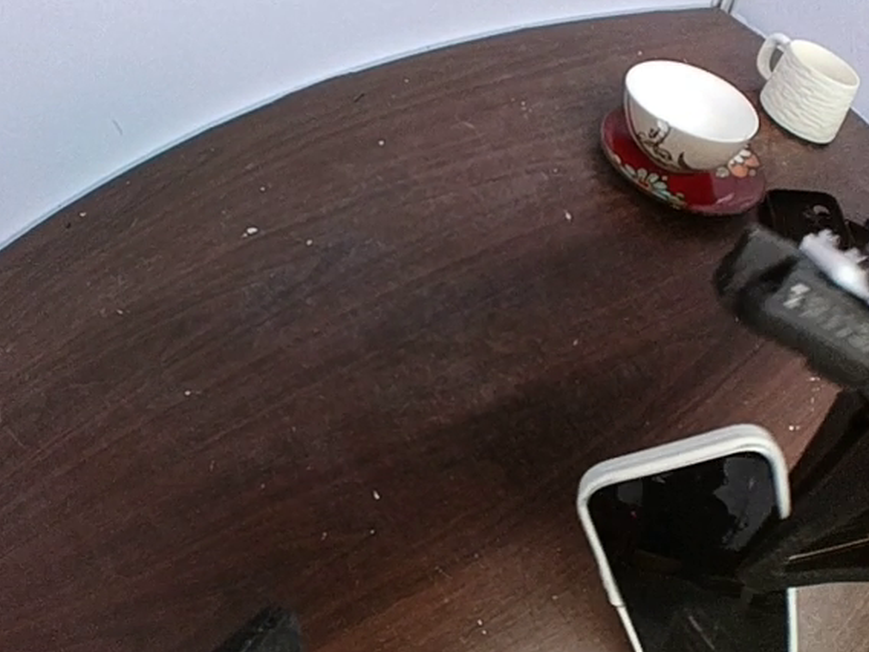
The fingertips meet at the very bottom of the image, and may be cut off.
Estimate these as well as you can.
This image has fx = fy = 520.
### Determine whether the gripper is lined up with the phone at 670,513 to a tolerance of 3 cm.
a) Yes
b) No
b) No

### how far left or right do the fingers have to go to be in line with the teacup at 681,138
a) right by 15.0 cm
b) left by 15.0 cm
a) right by 15.0 cm

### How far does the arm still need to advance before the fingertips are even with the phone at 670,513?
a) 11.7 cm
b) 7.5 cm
b) 7.5 cm

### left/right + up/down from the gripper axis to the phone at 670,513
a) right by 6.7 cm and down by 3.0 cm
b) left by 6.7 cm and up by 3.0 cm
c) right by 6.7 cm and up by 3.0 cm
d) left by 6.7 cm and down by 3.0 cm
a) right by 6.7 cm and down by 3.0 cm

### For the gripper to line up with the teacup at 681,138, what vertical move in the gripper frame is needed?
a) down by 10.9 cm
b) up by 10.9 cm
b) up by 10.9 cm

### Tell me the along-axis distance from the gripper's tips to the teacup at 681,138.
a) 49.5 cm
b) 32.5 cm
b) 32.5 cm

